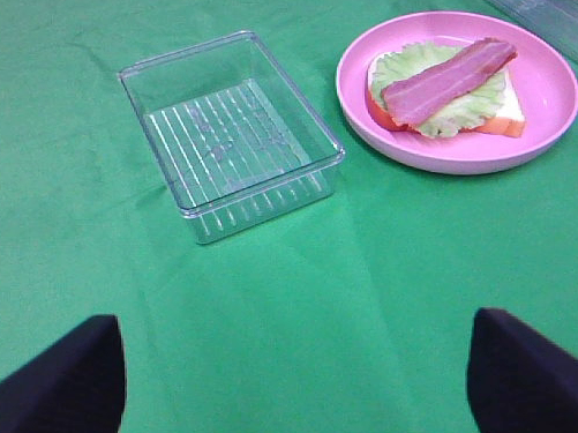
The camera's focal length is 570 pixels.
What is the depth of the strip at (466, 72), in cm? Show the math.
Physical span ≈ 13.0 cm
Edges: (388, 112), (514, 49)
Span in the image = sqrt((514 - 388)^2 + (112 - 49)^2) = 141 px
Depth = focal length * physical span / span in the image = 570 * 13.0 / 141 = 52.6 cm
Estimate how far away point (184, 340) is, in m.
0.392
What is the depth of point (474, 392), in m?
0.118
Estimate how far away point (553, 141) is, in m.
0.460
